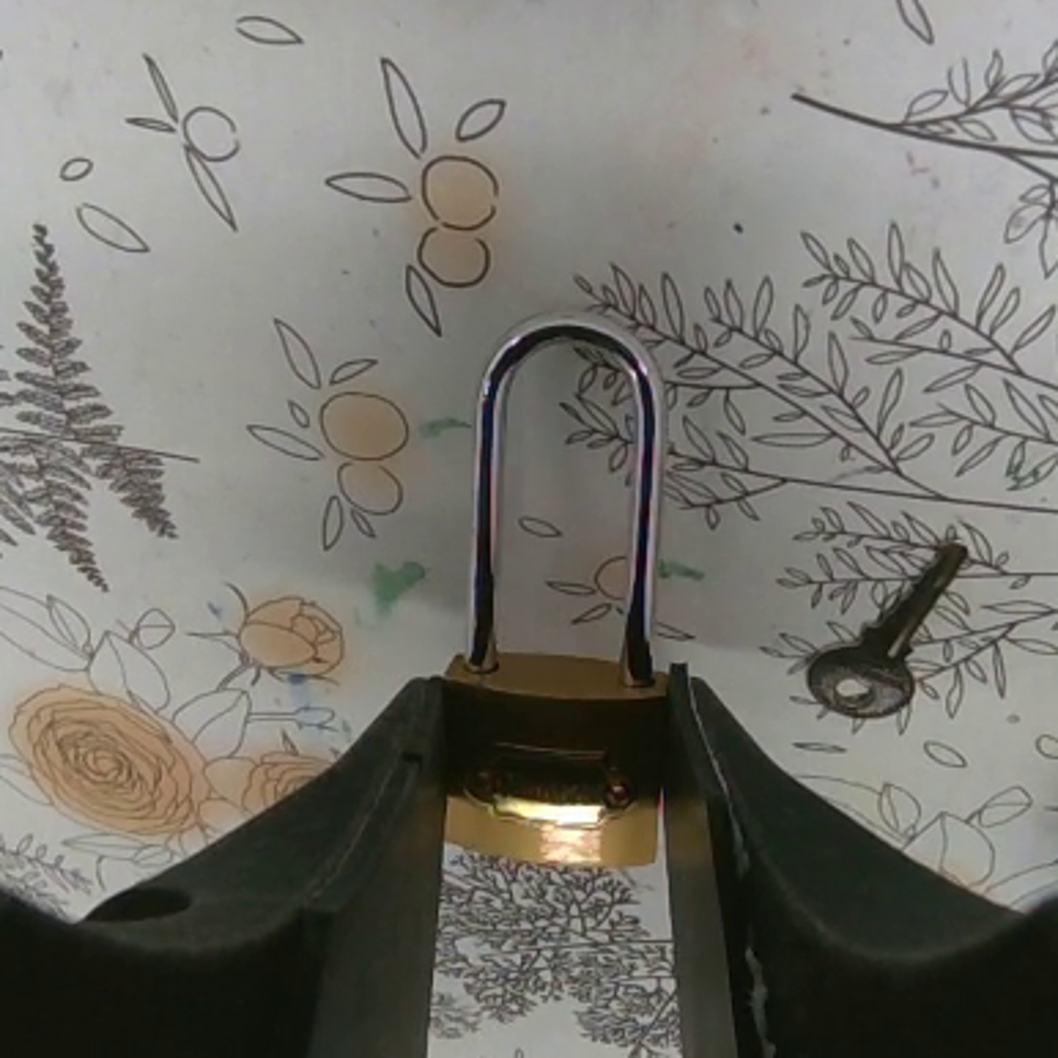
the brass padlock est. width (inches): 1.0
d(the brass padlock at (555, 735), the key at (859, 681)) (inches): 2.0
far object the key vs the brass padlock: key
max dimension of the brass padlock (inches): 2.8
